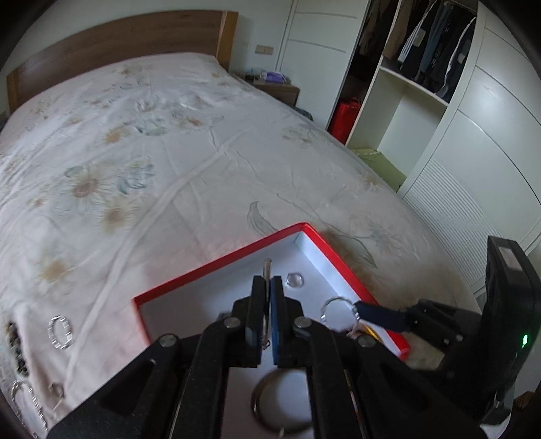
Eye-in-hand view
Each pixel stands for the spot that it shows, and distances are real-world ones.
d(the spot at pixel (368, 332), the spot at pixel (171, 188)):
0.315 meters.
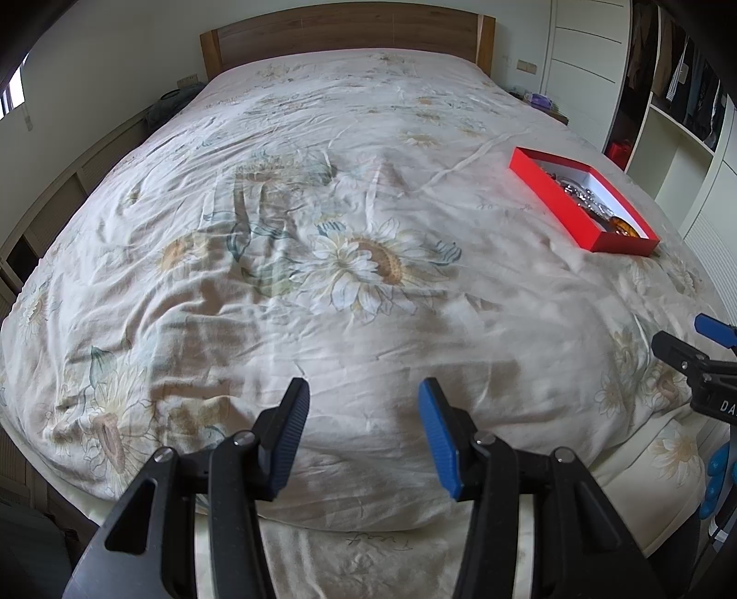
d(the spot at pixel (594, 303), the spot at pixel (403, 330)):
0.195 meters.
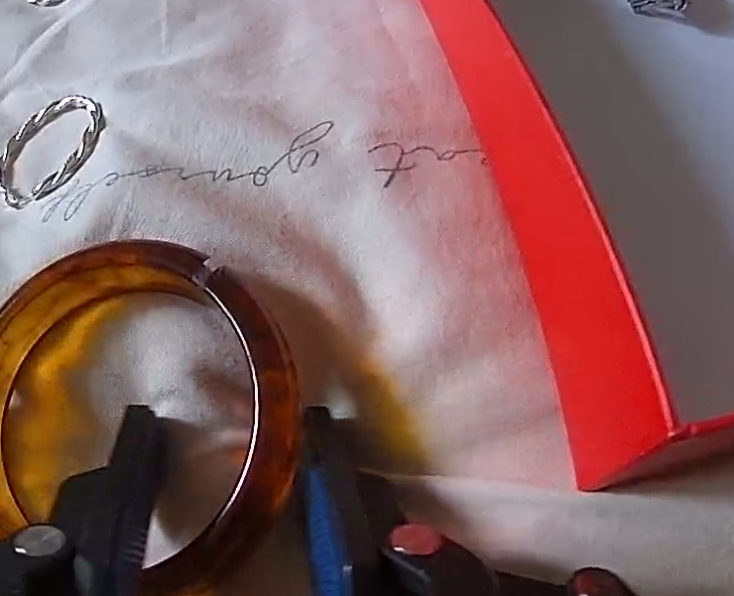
d(the spot at pixel (289, 568), the spot at pixel (512, 193)):
0.081 meters.
